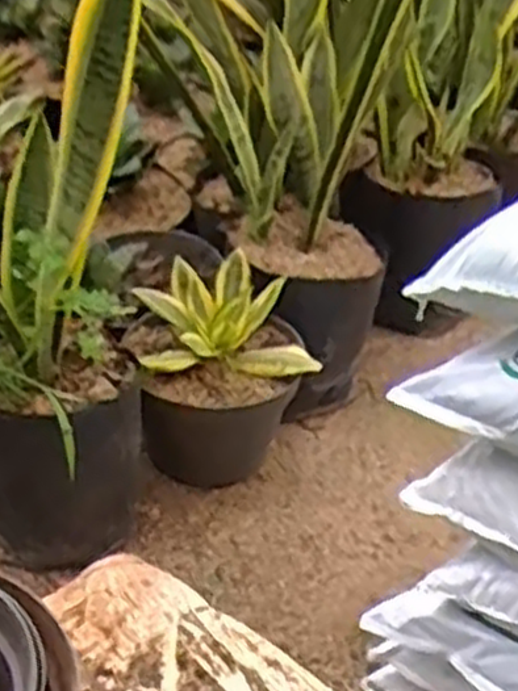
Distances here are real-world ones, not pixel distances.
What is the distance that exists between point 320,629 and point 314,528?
0.116 m

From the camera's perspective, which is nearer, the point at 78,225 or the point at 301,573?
the point at 78,225

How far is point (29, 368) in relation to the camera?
30.46 inches

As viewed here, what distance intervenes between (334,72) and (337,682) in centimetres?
59.7

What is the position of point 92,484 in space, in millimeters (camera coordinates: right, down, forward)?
(-146, 122, 826)

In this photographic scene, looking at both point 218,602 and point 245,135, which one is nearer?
point 218,602

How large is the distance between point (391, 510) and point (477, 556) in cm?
31.4

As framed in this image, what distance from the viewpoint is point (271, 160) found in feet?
3.149

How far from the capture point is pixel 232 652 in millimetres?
795

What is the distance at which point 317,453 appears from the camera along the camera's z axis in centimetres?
100.1

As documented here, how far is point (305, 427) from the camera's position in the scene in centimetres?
102.8

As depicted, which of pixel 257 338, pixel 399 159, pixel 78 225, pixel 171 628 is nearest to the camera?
pixel 78 225

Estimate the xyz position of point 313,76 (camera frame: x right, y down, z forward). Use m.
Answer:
(0.053, -0.268, 1.012)

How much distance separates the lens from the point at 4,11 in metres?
1.454

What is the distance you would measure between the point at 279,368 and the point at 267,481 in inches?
5.42

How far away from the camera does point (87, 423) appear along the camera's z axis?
0.795m

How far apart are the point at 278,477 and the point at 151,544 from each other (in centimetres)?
15.7

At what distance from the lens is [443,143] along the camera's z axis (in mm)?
1151

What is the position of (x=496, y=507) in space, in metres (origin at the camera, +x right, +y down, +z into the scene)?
(0.148, 0.102, 0.607)

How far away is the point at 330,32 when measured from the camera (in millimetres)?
998

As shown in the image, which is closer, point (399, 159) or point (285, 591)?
point (285, 591)

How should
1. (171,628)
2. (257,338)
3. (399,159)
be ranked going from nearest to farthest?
(171,628)
(257,338)
(399,159)

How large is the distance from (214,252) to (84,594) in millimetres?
414
